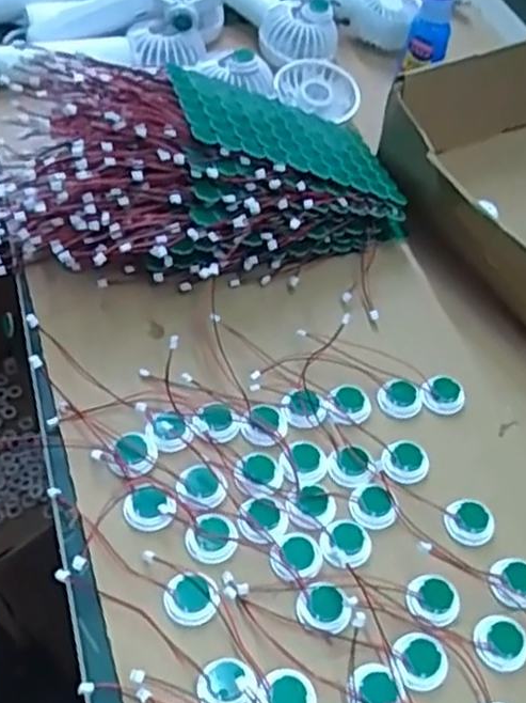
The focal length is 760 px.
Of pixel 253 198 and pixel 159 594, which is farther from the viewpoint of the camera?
pixel 253 198

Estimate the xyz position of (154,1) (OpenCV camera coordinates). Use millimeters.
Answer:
(-75, -241, 541)

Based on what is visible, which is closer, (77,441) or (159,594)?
(159,594)

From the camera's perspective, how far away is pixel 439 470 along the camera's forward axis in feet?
1.223

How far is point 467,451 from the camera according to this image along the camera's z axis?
0.382 meters

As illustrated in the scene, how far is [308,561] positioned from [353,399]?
9.3cm

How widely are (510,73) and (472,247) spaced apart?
0.147 metres

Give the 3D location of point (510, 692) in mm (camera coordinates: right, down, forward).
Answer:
(101, 139, 302)

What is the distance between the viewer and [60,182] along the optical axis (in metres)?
0.378

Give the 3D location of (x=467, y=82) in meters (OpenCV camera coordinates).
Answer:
(0.132, -0.172, 0.496)

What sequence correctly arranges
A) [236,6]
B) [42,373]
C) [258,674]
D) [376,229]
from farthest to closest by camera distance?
1. [236,6]
2. [376,229]
3. [42,373]
4. [258,674]

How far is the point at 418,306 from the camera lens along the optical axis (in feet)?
1.448

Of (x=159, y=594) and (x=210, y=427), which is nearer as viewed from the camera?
(x=159, y=594)

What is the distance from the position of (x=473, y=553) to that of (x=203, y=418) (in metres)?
0.143

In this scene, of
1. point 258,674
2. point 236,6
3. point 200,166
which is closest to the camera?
point 258,674

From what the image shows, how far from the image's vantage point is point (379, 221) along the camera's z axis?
45.4 cm

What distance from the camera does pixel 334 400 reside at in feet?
1.269

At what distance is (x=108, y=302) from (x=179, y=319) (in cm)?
4.1

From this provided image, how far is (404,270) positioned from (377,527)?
0.174 m

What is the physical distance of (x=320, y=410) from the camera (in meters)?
0.381

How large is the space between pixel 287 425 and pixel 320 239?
122 millimetres

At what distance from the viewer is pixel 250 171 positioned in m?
0.405

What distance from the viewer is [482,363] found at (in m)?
0.421
